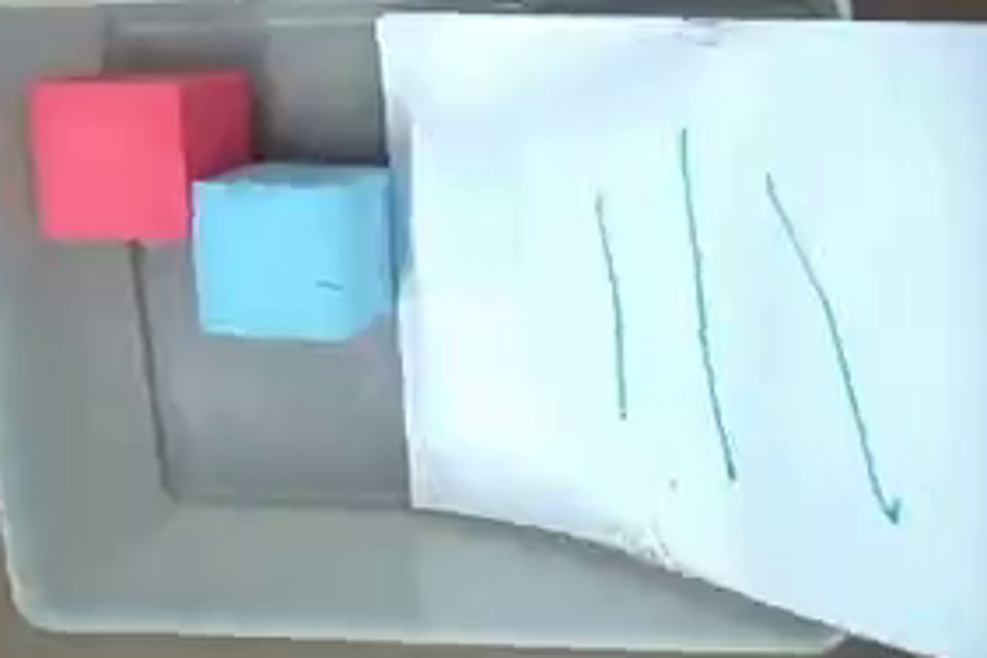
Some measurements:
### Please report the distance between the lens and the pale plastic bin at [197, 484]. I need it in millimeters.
612 mm

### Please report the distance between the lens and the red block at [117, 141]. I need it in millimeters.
512 mm

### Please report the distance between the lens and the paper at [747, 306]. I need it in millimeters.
483 mm

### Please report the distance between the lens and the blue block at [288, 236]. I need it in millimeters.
515 mm

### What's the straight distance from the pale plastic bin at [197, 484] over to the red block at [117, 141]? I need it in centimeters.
17.5 cm

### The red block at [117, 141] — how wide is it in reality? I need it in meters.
0.080 m

